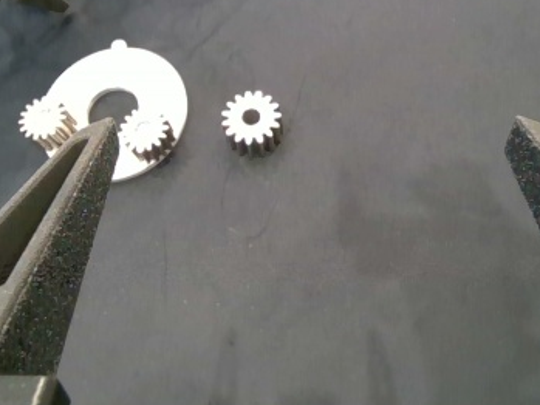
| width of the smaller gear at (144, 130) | 1.9 inches |
